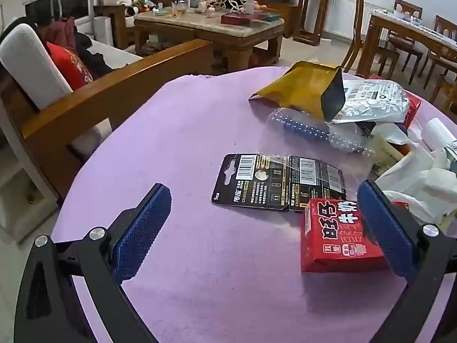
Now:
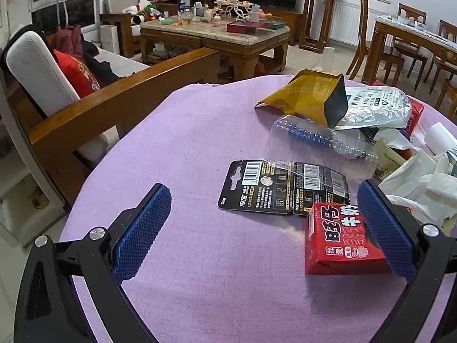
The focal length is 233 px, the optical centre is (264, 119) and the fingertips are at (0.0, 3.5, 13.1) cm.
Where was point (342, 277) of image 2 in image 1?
[339, 275]
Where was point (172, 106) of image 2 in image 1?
[165, 98]
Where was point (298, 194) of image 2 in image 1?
[294, 189]
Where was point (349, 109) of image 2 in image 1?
[346, 102]
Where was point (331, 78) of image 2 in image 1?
[329, 70]
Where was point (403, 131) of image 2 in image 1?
[400, 126]
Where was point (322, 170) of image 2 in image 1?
[318, 164]
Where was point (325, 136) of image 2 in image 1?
[321, 129]
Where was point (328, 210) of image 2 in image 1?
[325, 206]
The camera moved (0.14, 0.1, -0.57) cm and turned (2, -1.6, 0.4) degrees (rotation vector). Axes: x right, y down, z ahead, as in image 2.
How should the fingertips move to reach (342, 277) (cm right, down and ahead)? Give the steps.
In image 1: (339, 275)
Lens distortion: too large to triangulate
Depth by eye: about 14.1 cm
Right of the camera: about 6.0 cm
Down from the camera: about 12.2 cm
Offset = (right, down, depth) - fingertips = (6.0, 12.2, 14.1) - (0.0, 3.5, 13.1) = (6.0, 8.7, 1.0) cm
Would the fingertips close on that exact spot? no
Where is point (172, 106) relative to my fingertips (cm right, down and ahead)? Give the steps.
In image 1: (165, 98)
Lens distortion: small
With the camera's turn undone = (165, 98) rotated by (-2, 1.6, -0.4) degrees = (173, 107)
Parallax in x = 173 - 172 = 1 px, too small to triangulate
Depth by eye: about 31.7 cm
Right of the camera: about -13.3 cm
Down from the camera: about -1.8 cm
Offset = (right, down, depth) - fingertips = (-13.3, -1.8, 31.7) - (0.0, 3.5, 13.1) = (-13.3, -5.3, 18.6) cm
Would the fingertips close on that exact spot? no
